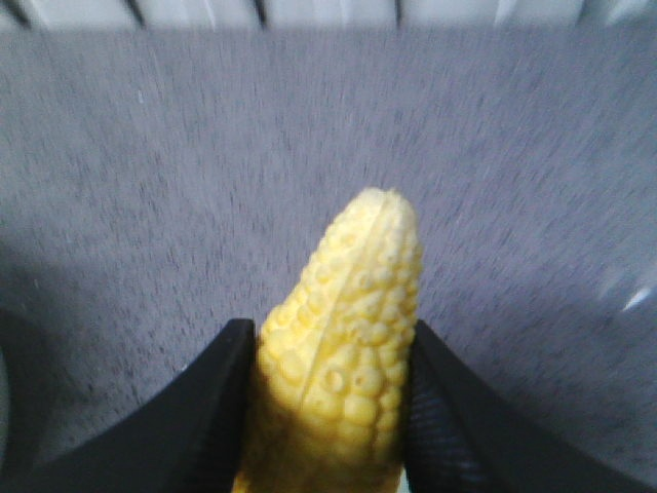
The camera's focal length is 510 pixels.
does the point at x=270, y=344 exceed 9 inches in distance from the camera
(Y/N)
N.
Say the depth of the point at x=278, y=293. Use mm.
358 millimetres.
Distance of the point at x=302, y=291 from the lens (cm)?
10.5 centimetres.
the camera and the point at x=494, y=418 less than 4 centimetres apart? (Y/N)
N.
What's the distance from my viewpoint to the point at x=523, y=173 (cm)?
38.4 centimetres.
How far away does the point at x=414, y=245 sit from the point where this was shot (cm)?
10.6 centimetres.
